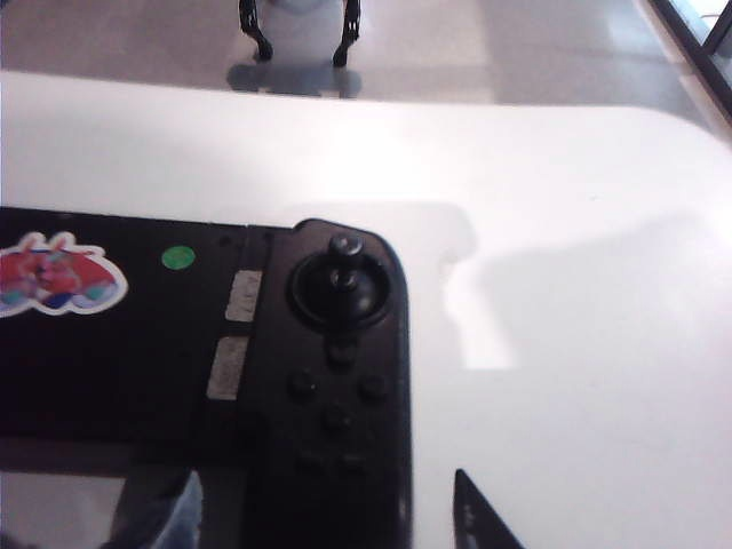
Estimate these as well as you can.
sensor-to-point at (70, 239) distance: 16.6 cm
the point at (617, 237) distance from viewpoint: 22.4 cm
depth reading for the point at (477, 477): 16.0 cm
